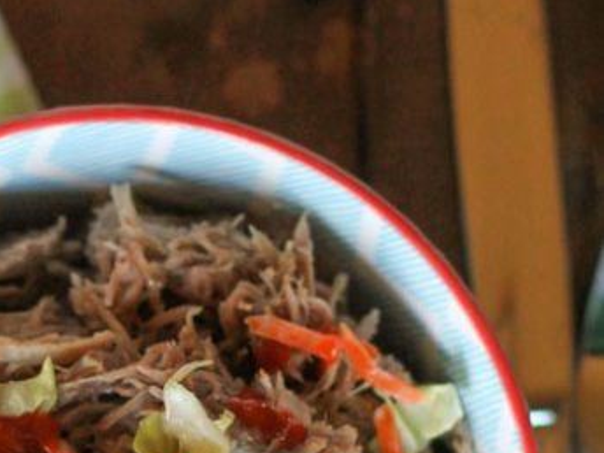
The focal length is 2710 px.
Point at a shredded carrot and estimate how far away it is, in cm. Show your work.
Position in the image: (334, 352)
Opposite edges: (251, 315), (424, 392)
Size in pixels = √((424 - 251)² + (392 - 315)²) = 189 px
Real size ≈ 3.0 cm
Distance from the camera = focal length · real size / size in pixels = 2710 · 3.0 / 189 = 43.0 cm
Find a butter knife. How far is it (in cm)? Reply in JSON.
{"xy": [518, 216], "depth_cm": 49.2}
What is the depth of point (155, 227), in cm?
45.1
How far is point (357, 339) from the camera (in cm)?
43.9
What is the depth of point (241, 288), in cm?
44.1
